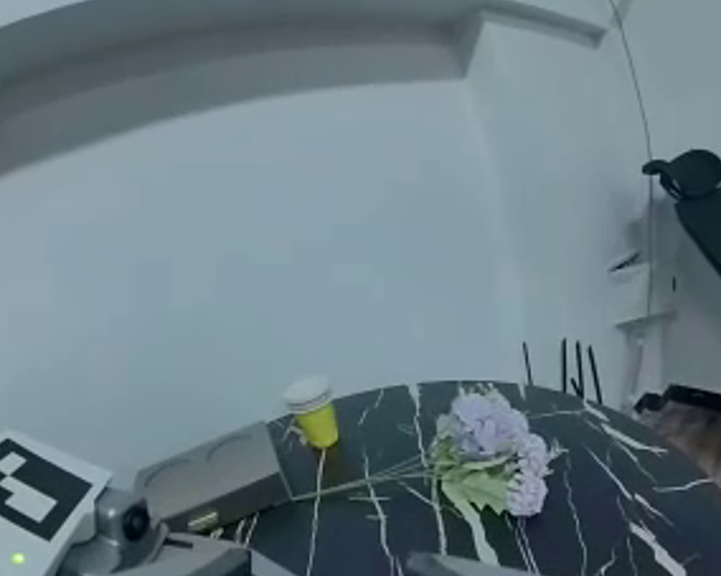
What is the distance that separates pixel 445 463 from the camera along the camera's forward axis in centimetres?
39.4

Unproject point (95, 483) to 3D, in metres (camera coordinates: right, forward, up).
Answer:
(-0.127, 0.141, -0.088)

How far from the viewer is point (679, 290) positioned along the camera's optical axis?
1.20m

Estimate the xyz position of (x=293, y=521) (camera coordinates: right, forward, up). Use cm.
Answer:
(-8.0, 40.1, -28.0)

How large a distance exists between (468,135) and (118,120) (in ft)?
2.61

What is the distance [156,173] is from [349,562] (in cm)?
65.4

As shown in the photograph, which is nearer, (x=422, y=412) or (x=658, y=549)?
(x=658, y=549)

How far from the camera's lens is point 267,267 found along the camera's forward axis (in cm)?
70.7

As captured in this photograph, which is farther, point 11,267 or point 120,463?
point 120,463

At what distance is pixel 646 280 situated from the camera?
3.801 ft

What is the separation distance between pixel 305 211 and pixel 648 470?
67.7cm

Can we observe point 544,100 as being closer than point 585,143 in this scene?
Yes

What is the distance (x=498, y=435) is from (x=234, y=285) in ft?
1.67

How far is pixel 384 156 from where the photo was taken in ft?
2.79

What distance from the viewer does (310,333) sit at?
0.75m

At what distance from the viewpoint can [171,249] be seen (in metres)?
0.62

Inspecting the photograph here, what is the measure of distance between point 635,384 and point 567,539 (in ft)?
4.26

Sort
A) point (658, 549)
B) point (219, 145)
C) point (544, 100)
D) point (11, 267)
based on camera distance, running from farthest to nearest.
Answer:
point (544, 100), point (219, 145), point (11, 267), point (658, 549)

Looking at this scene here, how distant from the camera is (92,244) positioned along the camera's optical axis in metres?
0.56

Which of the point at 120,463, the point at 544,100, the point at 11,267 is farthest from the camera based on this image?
the point at 544,100

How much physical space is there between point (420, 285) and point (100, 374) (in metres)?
0.68

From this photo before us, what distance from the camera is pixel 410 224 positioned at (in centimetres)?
87.8

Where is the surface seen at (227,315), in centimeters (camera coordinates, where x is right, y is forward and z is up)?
(-23.8, 66.4, -4.5)
